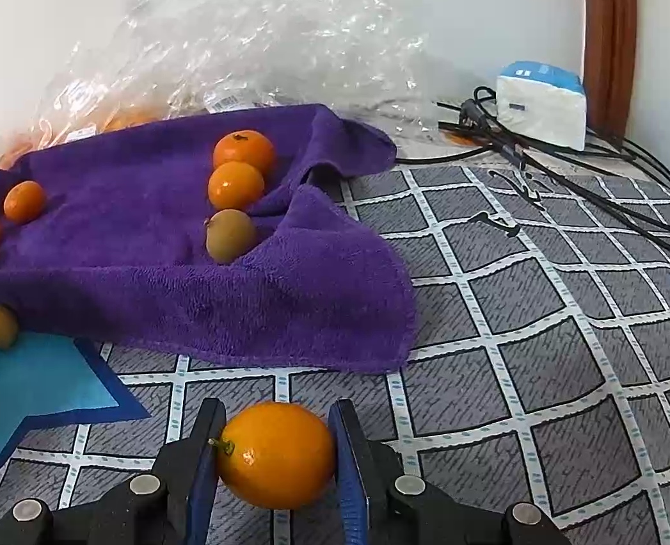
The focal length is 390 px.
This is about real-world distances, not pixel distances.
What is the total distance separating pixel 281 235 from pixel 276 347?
43 mm

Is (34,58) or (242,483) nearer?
(242,483)

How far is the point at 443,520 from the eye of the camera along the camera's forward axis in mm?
62

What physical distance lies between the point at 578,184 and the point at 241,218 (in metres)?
0.25

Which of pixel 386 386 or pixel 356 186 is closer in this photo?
pixel 386 386

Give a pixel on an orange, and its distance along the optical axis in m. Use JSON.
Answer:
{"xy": [275, 455], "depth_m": 0.088}

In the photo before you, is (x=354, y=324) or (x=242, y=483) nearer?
(x=242, y=483)

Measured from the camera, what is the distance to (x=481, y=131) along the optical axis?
32.0cm

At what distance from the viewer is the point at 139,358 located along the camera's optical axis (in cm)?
15.7

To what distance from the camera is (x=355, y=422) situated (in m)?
0.10

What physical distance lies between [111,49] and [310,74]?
22.6 cm

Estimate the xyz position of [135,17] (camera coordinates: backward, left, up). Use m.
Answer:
(-0.355, 0.220, 0.314)

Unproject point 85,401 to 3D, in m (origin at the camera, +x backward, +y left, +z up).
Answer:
(-0.140, 0.107, -0.055)

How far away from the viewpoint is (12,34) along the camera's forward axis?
0.32 m

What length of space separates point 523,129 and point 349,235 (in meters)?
0.28

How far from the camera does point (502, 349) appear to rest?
14.8 cm

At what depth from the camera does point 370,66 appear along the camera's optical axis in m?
0.36

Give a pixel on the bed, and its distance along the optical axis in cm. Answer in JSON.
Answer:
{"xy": [525, 387], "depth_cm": 13.3}

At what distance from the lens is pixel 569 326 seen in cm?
14.3
